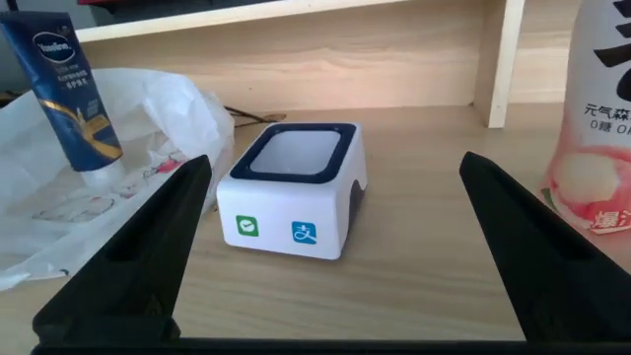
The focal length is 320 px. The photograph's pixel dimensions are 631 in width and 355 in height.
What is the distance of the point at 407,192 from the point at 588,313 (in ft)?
0.803

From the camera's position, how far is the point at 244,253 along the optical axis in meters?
0.256

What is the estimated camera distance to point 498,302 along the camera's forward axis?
0.193m

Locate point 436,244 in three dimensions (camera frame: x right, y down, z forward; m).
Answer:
(0.093, 0.049, 0.242)

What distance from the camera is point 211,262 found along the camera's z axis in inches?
9.97

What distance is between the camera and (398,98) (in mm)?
521

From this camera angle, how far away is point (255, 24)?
1.697ft

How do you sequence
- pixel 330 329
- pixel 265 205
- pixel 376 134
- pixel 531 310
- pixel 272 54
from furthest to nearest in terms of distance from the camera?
pixel 272 54, pixel 376 134, pixel 265 205, pixel 330 329, pixel 531 310

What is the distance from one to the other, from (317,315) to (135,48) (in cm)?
61.6

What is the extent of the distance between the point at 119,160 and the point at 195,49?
0.255 m

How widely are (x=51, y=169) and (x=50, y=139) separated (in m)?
0.039

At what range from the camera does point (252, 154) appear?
275 millimetres

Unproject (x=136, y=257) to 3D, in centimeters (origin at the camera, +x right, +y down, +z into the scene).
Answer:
(-4.3, 1.9, 7.7)

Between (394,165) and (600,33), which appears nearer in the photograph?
(600,33)

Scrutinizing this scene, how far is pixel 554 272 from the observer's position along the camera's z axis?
0.073 m

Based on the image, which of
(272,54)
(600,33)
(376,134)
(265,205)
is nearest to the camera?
(600,33)

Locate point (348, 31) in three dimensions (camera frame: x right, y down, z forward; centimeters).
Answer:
(5.4, -22.6, 48.8)

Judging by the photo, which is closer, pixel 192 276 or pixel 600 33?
pixel 600 33

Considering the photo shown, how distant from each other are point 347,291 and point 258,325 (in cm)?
6.1

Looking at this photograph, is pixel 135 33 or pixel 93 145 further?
pixel 135 33

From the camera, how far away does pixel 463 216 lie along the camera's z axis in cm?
26.5

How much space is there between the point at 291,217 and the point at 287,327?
0.072 meters

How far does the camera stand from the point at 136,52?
0.603 m
